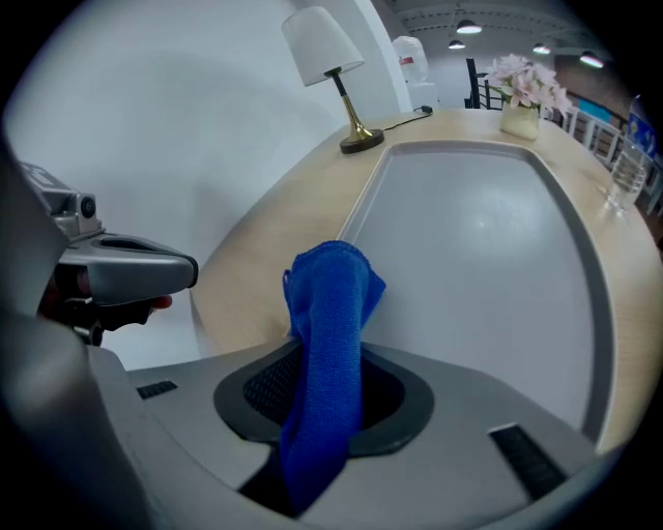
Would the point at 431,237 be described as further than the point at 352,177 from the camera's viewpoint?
No

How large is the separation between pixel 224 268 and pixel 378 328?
0.354m

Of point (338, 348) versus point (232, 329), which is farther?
point (232, 329)

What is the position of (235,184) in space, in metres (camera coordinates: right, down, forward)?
(-0.276, -0.233, 0.394)

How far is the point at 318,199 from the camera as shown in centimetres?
30.0

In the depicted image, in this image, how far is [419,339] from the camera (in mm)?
99

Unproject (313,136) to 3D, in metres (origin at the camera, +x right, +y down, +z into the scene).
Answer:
(-0.066, -0.550, 0.563)

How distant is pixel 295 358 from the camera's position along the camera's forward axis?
0.085 metres

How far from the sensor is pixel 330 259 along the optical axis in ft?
0.347

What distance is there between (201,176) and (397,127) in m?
0.593

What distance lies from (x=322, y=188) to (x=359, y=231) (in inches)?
7.68

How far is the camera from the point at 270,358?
0.231 feet

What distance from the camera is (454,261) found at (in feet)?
0.379

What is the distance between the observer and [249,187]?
42.8 centimetres

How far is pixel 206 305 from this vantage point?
27.6 cm

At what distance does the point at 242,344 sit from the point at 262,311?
53mm

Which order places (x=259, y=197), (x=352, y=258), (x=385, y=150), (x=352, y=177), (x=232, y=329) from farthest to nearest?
(x=259, y=197)
(x=352, y=177)
(x=385, y=150)
(x=232, y=329)
(x=352, y=258)
